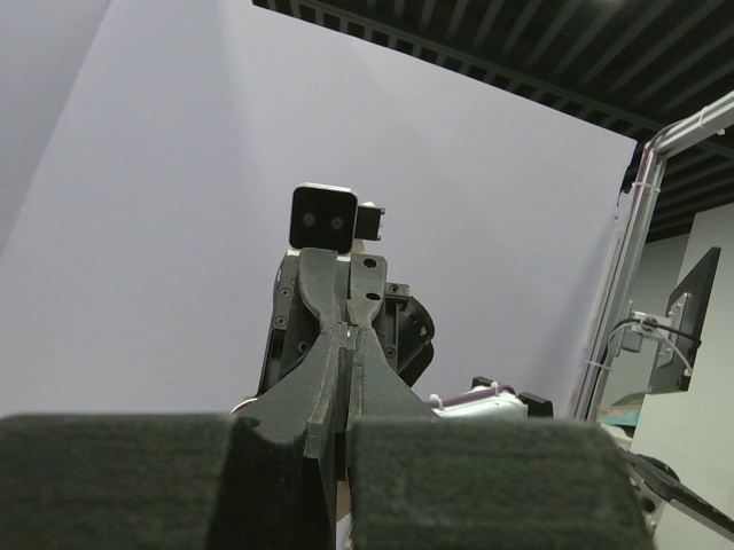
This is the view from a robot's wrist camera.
What distance is pixel (520, 252) from the camera at?
Answer: Depth: 80.5cm.
Which of pixel (517, 229) and pixel (569, 26) is at the greater distance from the camera?
Answer: Pixel (569, 26) is the farther one.
camera to pixel (23, 264) distance pls
Answer: 78.0cm, roughly.
Judging from the image, how far is pixel (569, 26) from pixel (23, 264)?
Answer: Around 314.8cm, point to point.
Distance from camera: which is greater, pixel (186, 218) or pixel (713, 331)?
Answer: Pixel (713, 331), by depth.
